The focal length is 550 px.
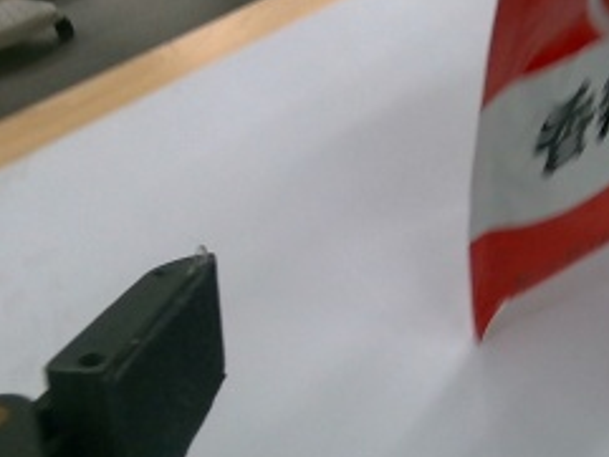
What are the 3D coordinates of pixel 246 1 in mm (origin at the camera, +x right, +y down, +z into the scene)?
(-173, -706, 1770)

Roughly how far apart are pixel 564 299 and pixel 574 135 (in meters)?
0.099

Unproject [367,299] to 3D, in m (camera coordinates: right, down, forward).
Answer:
(0.030, 0.033, 0.256)

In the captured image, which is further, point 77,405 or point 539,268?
point 539,268

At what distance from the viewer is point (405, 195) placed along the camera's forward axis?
0.296 metres

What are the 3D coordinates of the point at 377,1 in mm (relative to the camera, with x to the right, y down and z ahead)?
(59, -181, 439)

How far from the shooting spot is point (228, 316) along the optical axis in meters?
0.264

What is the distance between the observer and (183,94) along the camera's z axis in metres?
0.391

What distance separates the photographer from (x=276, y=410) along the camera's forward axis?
0.748ft

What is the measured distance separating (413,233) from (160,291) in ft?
0.677

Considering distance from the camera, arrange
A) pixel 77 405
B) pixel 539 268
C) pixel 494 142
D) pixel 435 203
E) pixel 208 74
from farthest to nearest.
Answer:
pixel 208 74, pixel 435 203, pixel 539 268, pixel 494 142, pixel 77 405

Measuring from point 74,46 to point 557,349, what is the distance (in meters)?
1.791

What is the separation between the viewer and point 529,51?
5.38 inches

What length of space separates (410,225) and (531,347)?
3.47 inches

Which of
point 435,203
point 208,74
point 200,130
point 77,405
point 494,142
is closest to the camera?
point 77,405

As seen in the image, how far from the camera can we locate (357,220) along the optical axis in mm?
290

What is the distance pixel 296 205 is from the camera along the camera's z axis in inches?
11.99

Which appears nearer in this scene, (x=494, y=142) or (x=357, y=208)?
(x=494, y=142)

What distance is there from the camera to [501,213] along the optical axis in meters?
0.177

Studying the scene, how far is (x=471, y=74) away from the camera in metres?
0.359

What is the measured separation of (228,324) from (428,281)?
0.096 meters

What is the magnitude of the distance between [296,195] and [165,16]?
1645 mm

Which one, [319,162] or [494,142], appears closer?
[494,142]
